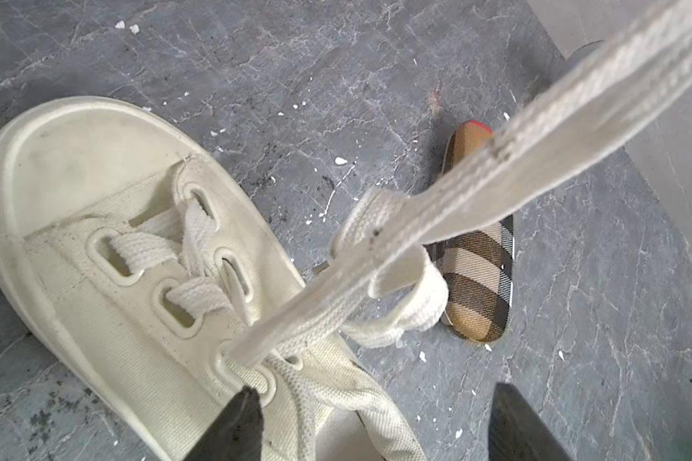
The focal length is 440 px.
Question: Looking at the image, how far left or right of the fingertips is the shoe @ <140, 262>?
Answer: Roughly 8.6 centimetres to the left for the shoe @ <140, 262>.

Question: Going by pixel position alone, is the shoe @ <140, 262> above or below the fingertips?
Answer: The shoe @ <140, 262> appears above the fingertips in the photo.

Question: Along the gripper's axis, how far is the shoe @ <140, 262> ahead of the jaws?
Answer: Close to 6.6 centimetres.

